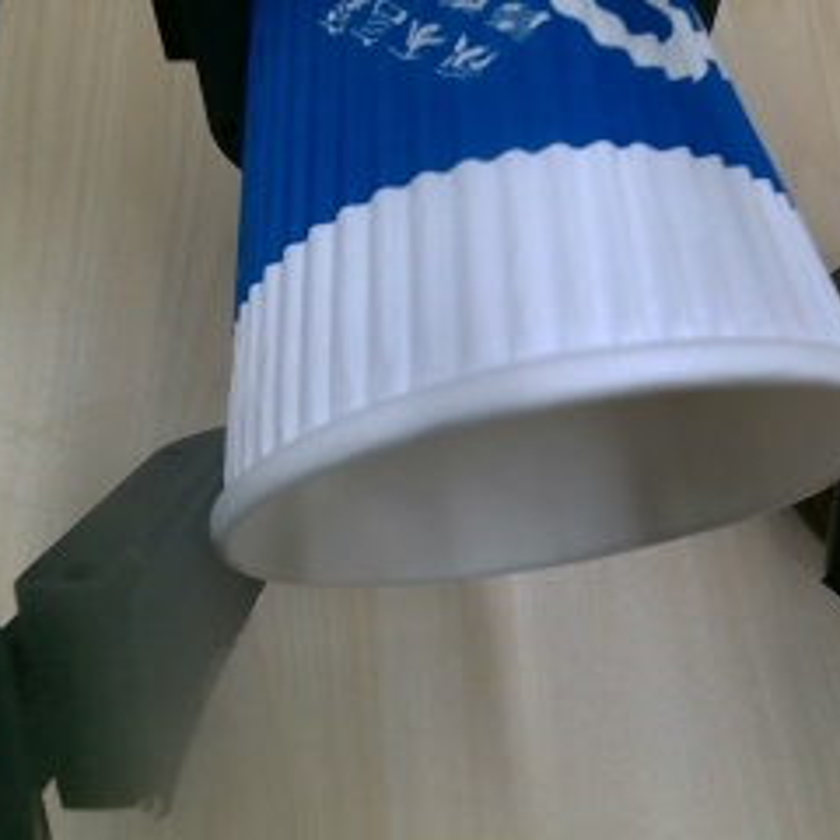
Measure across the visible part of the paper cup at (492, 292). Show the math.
Real size ≈ 5.1 cm
Edges: (243, 292), (834, 292)
Size in pixels = 834 - 243 = 591 px
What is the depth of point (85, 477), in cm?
18.3
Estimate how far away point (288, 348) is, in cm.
6.1
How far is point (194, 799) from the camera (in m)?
0.163
